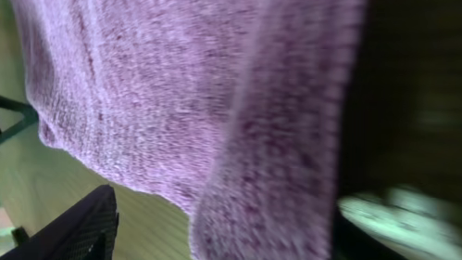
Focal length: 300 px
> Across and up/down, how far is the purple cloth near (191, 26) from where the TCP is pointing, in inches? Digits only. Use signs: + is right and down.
-0.1, -1.9
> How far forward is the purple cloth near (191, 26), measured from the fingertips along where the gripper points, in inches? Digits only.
1.5
